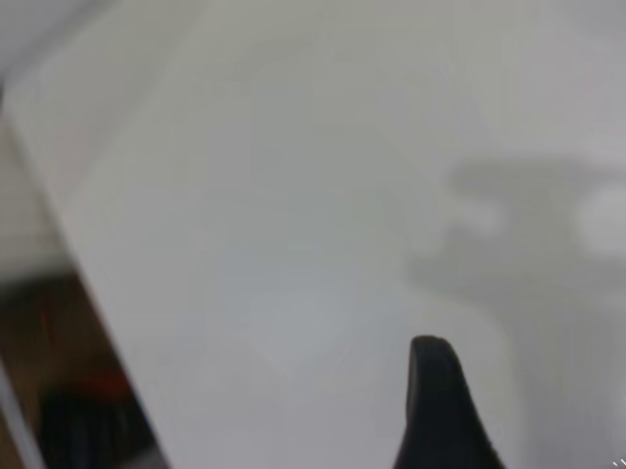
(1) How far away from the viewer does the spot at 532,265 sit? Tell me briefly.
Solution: The estimated depth of the spot at 532,265 from the camera is 45.9 cm.
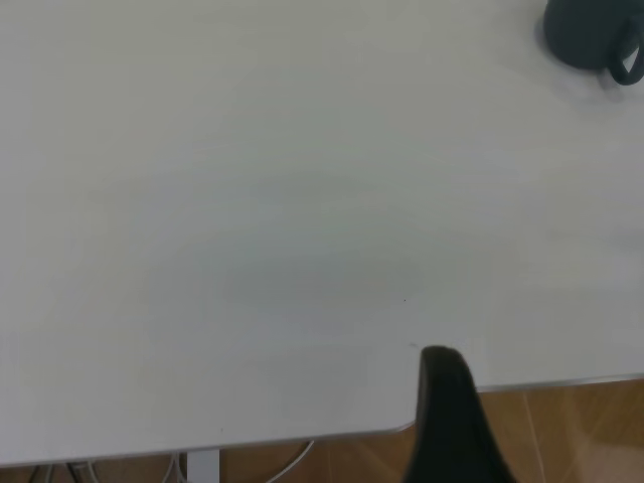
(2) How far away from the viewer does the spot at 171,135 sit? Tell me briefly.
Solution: The estimated depth of the spot at 171,135 from the camera is 52.2 cm.
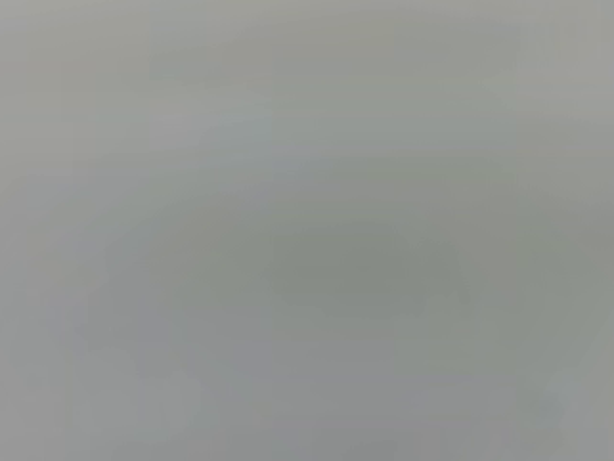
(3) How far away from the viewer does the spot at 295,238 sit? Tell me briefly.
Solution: The estimated depth of the spot at 295,238 from the camera is 46.4 cm.
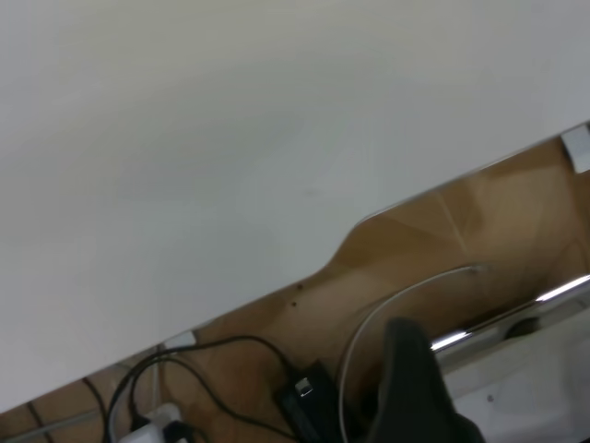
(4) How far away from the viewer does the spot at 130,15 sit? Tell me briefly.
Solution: The estimated depth of the spot at 130,15 from the camera is 43.8 cm.
